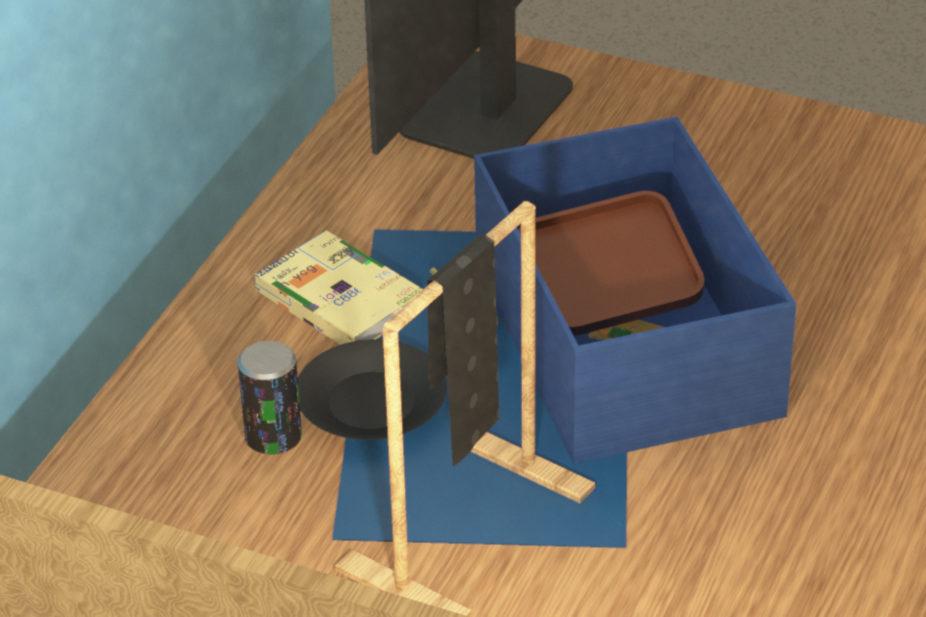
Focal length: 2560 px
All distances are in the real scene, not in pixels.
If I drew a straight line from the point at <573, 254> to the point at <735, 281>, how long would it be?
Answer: Measured in 3D, the distance from the point at <573, 254> to the point at <735, 281> is 0.6 ft.
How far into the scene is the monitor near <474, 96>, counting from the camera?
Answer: Measured from the camera, the monitor near <474, 96> is 11.3 ft away.
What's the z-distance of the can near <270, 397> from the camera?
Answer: Measured from the camera, the can near <270, 397> is 9.4 ft away.
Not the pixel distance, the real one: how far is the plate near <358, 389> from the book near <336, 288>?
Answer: The straight-line distance between the plate near <358, 389> and the book near <336, 288> is 0.5 ft.
